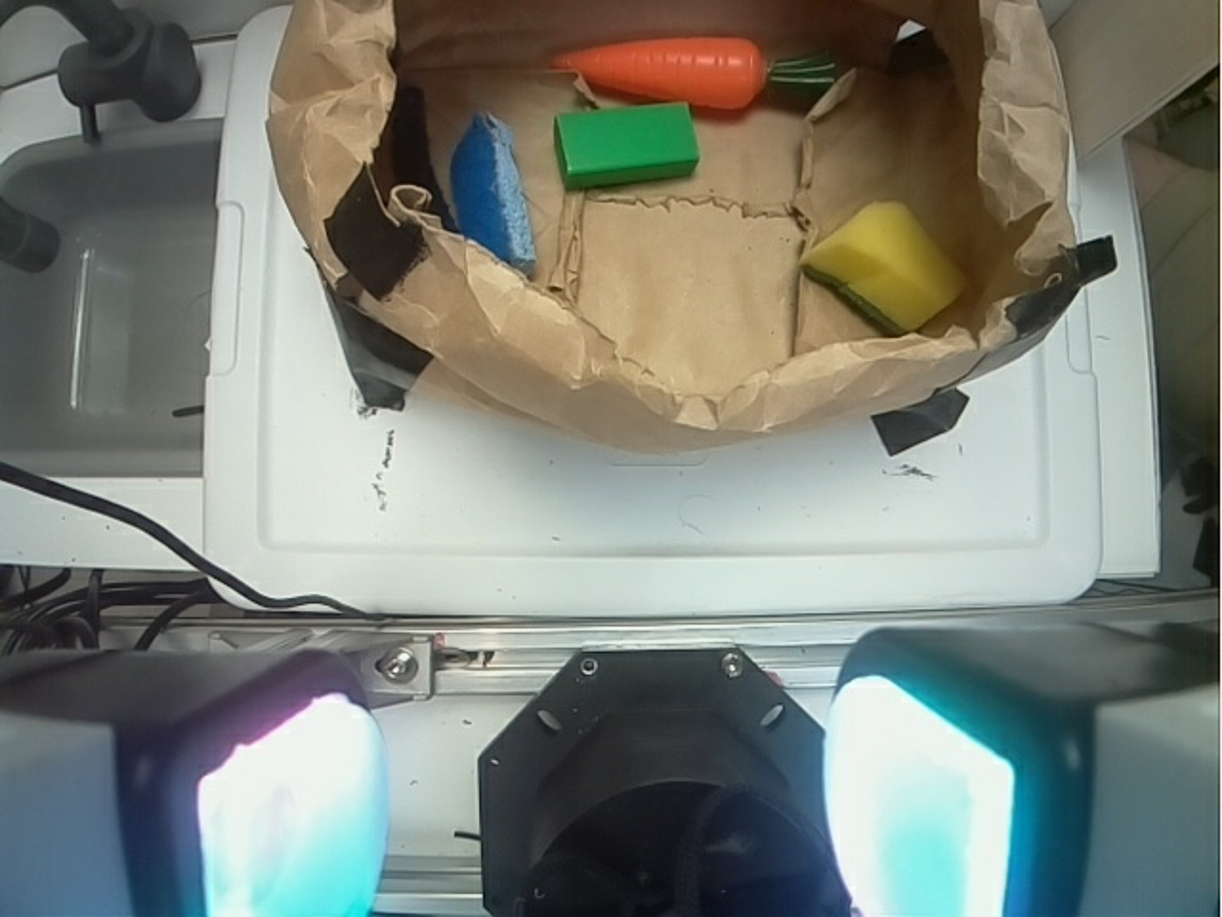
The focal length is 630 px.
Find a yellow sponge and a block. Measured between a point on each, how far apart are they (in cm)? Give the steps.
Yellow sponge: at (883, 264), depth ≈ 25.0 cm
Block: at (625, 144), depth ≈ 27.2 cm
Offset in the image plane ≈ 11.9 cm
Depth offset = 27.2 - 25.0 = 2.2 cm
Total distance = √(offset in the image plane² + depth offset²) = √(11.9² + 2.2²) = 12.1 cm
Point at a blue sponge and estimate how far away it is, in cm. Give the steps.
Pixel: (495, 188)
Edges: (454, 202), (521, 189)
Size in the image = √((521 - 454)² + (202 - 189)²) = 68 px
True size ≈ 3.0 cm
Distance = focal length × true size / size in the image = 630 × 3.0 / 68 = 27.8 cm
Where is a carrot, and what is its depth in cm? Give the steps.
Pixel: (671, 71)
Edges: (579, 73), (835, 73)
Size in the image = 835 - 579 = 256 px
True size ≈ 11.3 cm
Distance = focal length × true size / size in the image = 630 × 11.3 / 256 = 27.8 cm
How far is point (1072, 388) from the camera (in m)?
0.28
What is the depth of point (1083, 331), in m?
0.28
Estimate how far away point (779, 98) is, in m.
0.28
